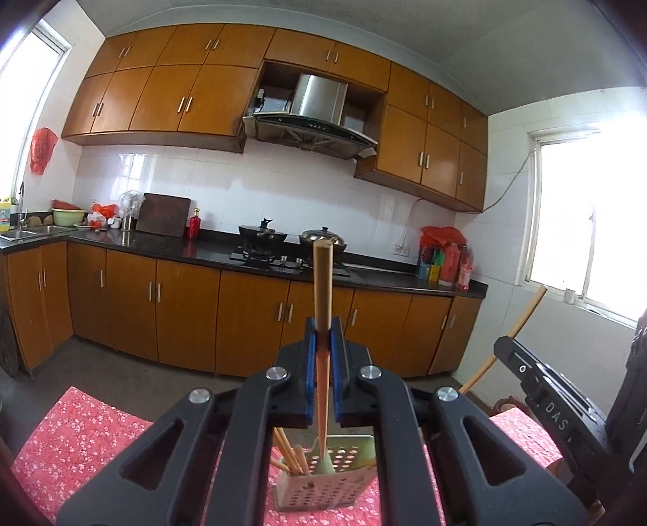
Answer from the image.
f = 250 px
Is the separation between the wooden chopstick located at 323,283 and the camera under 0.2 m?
yes
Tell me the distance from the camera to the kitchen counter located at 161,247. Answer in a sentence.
I'd estimate 1.3 m.
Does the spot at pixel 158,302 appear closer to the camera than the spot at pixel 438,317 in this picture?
yes
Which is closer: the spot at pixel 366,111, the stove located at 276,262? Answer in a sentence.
It's the stove located at 276,262.
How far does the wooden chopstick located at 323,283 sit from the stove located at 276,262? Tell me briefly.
Somewhere around 1.4 m.
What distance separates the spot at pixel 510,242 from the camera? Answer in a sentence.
I'd estimate 1.5 m.
